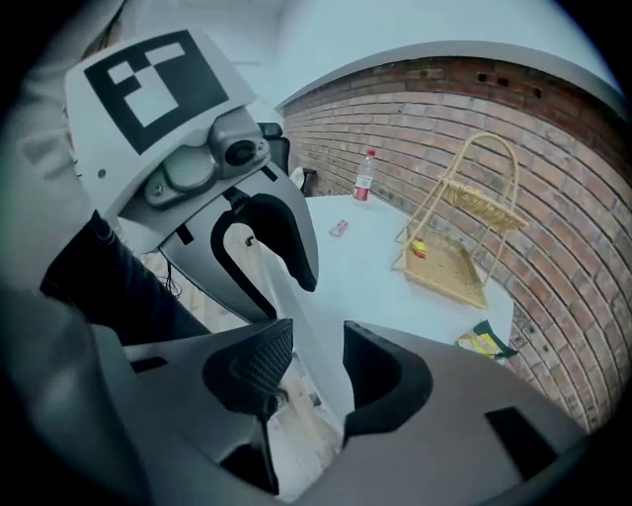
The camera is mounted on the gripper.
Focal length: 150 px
The 3D distance between point (432, 315) and point (306, 261) comes to 28.3 cm.
Going straight from point (436, 159) to point (211, 291) covers 74.1 cm.
The distance from the camera to point (211, 291) is 9.7 cm.
From the lens, point (295, 197) is about 13.1 cm away.
In terms of distance to the camera, between point (181, 295) and point (436, 159) the larger belongs to point (181, 295).
